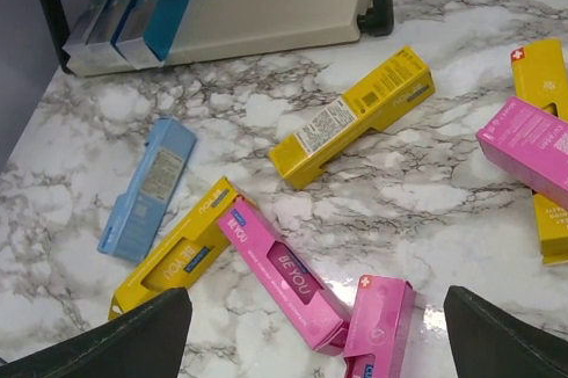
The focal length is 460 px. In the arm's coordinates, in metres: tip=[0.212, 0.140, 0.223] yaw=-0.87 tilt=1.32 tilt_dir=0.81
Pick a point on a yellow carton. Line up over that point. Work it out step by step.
Yellow carton: at (401, 84)
Spot straight below the gripper: (446, 375)
Error right in the picture: about -0.002 m
Error up in the picture: about 0.235 m
Picture right, in the arm's axes = (cos(yaw), sin(yaw)) = (cos(-0.87), sin(-0.87)) = (0.645, -0.764)
Picture up, in the arm's axes = (-sin(yaw), cos(yaw)) = (0.764, 0.645)
Move = error right * picture right + error up * picture up = -0.002 * (0.645, -0.764) + 0.235 * (0.764, 0.645) = (0.178, 0.153) m
New position = tip + move = (0.212, 0.140) + (0.178, 0.153) = (0.390, 0.293) m
Distance to move = sqrt(0.178^2 + 0.153^2) = 0.235 m
Already lined up (within 0.02 m)? 0.235 >= 0.02, so no
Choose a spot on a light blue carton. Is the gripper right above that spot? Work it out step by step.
Light blue carton: at (138, 211)
Spot straight below the gripper: (446, 375)
Error right in the picture: about -0.294 m
Error up in the picture: about 0.180 m
Picture right, in the arm's axes = (cos(yaw), sin(yaw)) = (cos(-0.87), sin(-0.87)) = (0.645, -0.764)
Picture up, in the arm's axes = (-sin(yaw), cos(yaw)) = (0.764, 0.645)
Move = error right * picture right + error up * picture up = -0.294 * (0.645, -0.764) + 0.180 * (0.764, 0.645) = (-0.052, 0.341) m
New position = tip + move = (0.212, 0.140) + (-0.052, 0.341) = (0.160, 0.481) m
Distance to move = sqrt((-0.052)^2 + 0.341^2) = 0.345 m
Lined up (within 0.02 m)? 0.345 >= 0.02, so no
